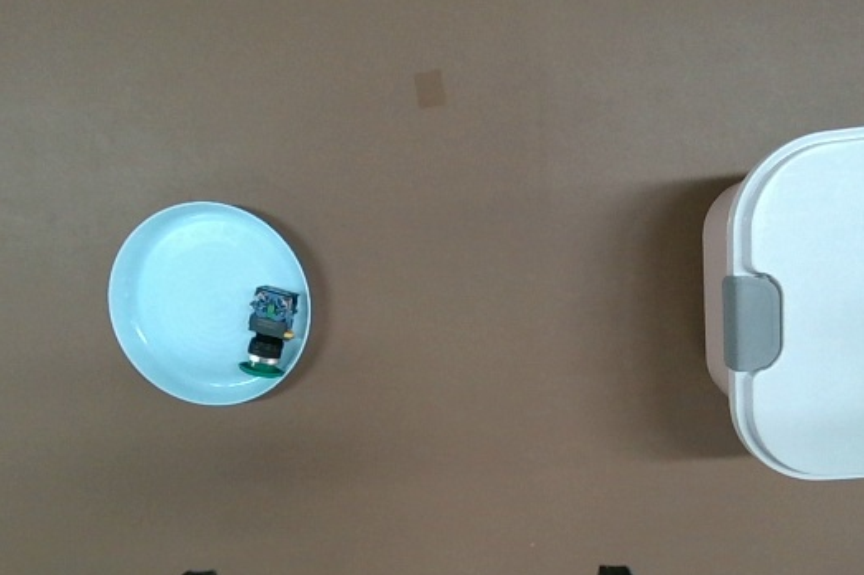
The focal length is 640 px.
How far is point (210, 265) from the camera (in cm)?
58.6
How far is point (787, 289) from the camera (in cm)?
41.7
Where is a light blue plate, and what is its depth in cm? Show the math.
Pixel: (174, 281)
Edges: (108, 304), (311, 304)
Apparent span = 311 - 108 = 203 px
True span ≈ 18.7 cm
Distance from the camera = focal length · true span / apparent span = 640 · 18.7 / 203 = 59.0 cm
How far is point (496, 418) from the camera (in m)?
0.60
